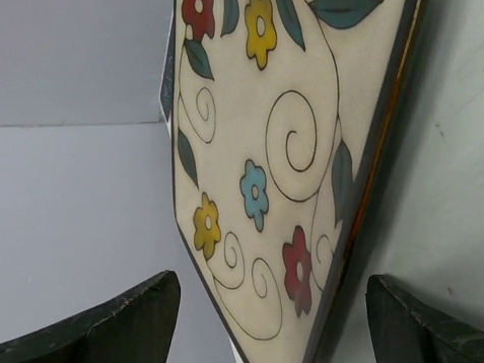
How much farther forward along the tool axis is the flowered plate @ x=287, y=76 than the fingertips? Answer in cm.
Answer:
7.2 cm
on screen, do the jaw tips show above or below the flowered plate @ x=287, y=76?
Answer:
below
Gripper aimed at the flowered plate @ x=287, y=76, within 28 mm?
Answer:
nope
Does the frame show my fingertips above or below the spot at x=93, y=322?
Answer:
above
